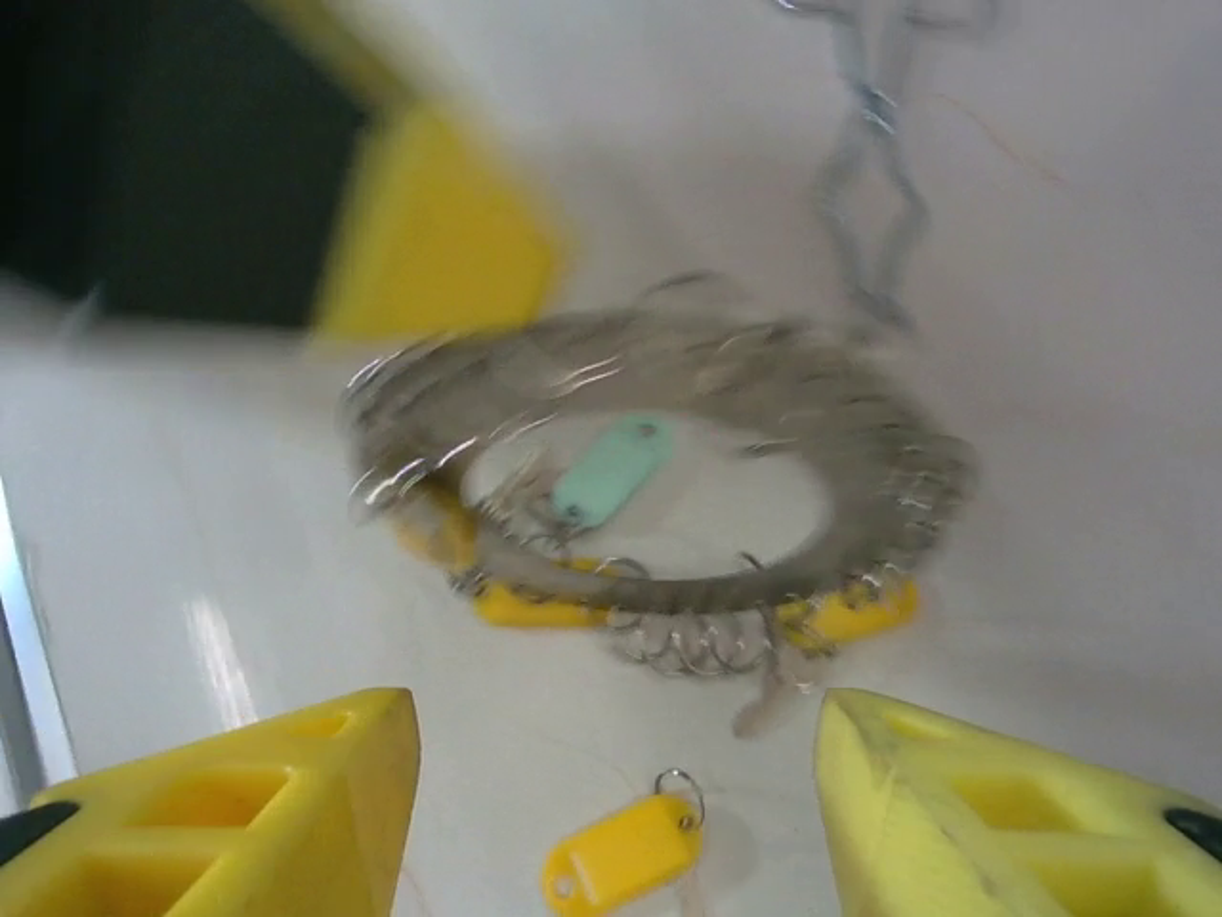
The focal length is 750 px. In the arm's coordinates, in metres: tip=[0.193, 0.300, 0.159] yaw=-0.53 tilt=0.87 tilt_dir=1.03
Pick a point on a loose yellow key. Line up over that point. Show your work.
Loose yellow key: pixel (623, 854)
Going straight down, the gripper lands at: (607, 755)
Offset right in the image: about 0.005 m
Offset up in the image: about -0.027 m
Image right, in the arm's axes = (cos(yaw), sin(yaw)) = (cos(-0.53), sin(-0.53)) = (0.863, -0.506)
Image up, in the arm's axes = (-sin(yaw), cos(yaw)) = (0.506, 0.863)
Move = offset right * image right + offset up * image up = 0.005 * (0.863, -0.506) + (-0.027) * (0.506, 0.863) = (-0.009, -0.026) m
Goal = tip + move = (0.193, 0.300) + (-0.009, -0.026) = (0.184, 0.274) m
Length of the move = sqrt((-0.009)^2 + (-0.026)^2) = 0.028 m
Lined up already (within 0.02 m)? 0.028 >= 0.02, so no
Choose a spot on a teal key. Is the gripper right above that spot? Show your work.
Teal key: pixel (611, 472)
Going straight down, the gripper lands at: (607, 755)
Offset right in the image: about 0.001 m
Offset up in the image: about 0.092 m
Image right, in the arm's axes = (cos(yaw), sin(yaw)) = (cos(-0.53), sin(-0.53)) = (0.863, -0.506)
Image up, in the arm's axes = (-sin(yaw), cos(yaw)) = (0.506, 0.863)
Move = offset right * image right + offset up * image up = 0.001 * (0.863, -0.506) + 0.092 * (0.506, 0.863) = (0.047, 0.079) m
Goal = tip + move = (0.193, 0.300) + (0.047, 0.079) = (0.240, 0.379) m
Length of the move = sqrt(0.047^2 + 0.079^2) = 0.092 m
Lined up (within 0.02 m)? 0.092 >= 0.02, so no
